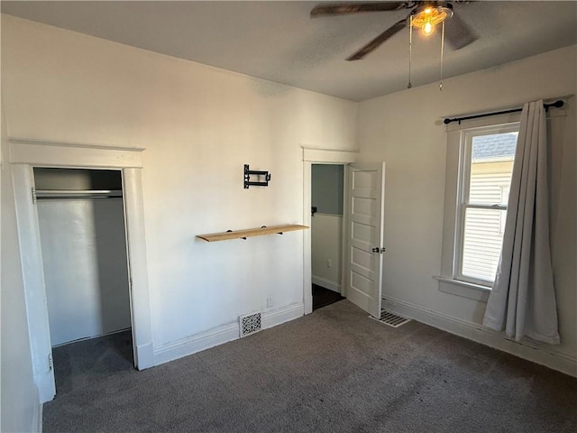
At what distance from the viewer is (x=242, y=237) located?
3.10 m

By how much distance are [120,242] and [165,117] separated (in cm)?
157

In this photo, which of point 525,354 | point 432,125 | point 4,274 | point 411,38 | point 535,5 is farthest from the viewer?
point 432,125

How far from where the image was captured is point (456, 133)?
129 inches

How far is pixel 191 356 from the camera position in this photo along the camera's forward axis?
3012 mm

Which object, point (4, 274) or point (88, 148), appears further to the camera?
point (88, 148)

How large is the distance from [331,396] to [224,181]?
6.81ft

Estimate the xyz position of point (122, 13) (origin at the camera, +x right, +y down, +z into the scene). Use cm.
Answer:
(-106, -128, 204)

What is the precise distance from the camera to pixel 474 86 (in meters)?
3.13

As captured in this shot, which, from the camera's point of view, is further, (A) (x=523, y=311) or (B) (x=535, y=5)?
(A) (x=523, y=311)

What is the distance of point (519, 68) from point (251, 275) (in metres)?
3.18

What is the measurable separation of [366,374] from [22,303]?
2600 millimetres

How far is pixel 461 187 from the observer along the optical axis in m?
3.32

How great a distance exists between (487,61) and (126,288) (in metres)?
4.27

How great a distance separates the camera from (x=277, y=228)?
11.1 ft

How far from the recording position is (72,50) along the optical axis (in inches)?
91.0

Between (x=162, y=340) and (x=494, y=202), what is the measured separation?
11.1 ft

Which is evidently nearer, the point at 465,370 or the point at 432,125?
the point at 465,370

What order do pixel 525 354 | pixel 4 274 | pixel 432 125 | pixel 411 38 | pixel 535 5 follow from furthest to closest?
pixel 432 125, pixel 525 354, pixel 411 38, pixel 535 5, pixel 4 274

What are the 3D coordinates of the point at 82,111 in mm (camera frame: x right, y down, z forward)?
(-1532, -781, 2387)

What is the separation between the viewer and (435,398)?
243 cm

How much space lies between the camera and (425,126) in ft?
11.7

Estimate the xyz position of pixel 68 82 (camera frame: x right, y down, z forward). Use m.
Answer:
(-1.59, -0.97, 2.32)
